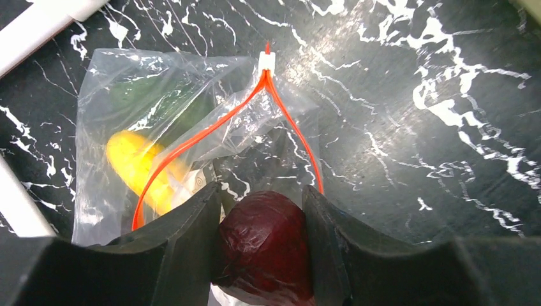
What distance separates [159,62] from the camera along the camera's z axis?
0.839 feet

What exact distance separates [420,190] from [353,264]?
0.22 m

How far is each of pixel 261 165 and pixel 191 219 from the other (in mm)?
171

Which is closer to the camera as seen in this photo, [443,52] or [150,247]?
[150,247]

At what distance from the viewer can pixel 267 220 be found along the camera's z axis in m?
0.12

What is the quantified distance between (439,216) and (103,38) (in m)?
0.35

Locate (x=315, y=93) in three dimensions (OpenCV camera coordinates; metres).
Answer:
(0.045, -0.056, 0.246)

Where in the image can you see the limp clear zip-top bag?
[127, 102]

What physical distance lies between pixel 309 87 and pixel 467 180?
16.4 centimetres

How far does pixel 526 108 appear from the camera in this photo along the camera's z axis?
0.755 ft

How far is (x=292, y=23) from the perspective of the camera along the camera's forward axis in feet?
0.79

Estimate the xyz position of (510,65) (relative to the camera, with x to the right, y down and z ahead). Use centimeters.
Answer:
(20.4, -7.5, 22.7)

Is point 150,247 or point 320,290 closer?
point 150,247

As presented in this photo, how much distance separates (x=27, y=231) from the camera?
26.6cm

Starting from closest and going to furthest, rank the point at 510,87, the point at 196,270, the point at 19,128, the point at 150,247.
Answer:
1. the point at 150,247
2. the point at 196,270
3. the point at 510,87
4. the point at 19,128

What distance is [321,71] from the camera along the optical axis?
0.797 feet

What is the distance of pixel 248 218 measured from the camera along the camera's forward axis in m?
0.12

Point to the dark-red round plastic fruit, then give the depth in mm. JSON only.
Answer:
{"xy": [264, 246], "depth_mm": 110}

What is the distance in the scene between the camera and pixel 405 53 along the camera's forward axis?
0.23 m
